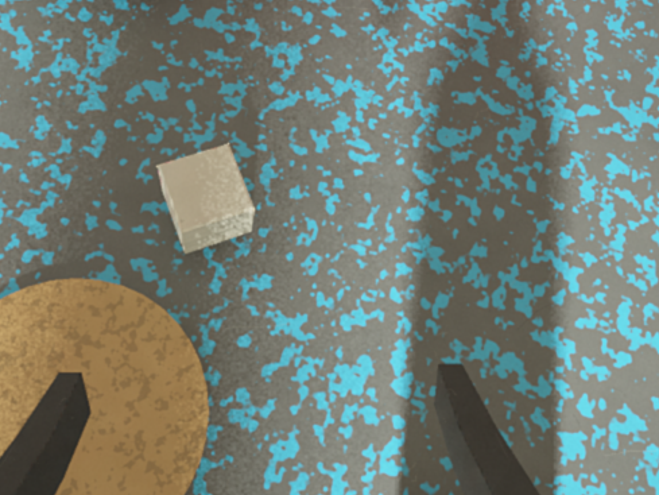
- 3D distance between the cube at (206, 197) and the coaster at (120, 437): 8.7 centimetres
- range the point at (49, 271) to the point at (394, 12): 18.9 centimetres
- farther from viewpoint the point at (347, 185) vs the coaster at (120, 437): the point at (347, 185)
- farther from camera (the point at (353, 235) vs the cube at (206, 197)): the point at (353, 235)
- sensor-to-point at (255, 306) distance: 22.6 centimetres
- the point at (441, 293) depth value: 24.1 centimetres
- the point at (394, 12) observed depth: 27.7 centimetres
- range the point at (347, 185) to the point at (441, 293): 5.8 centimetres
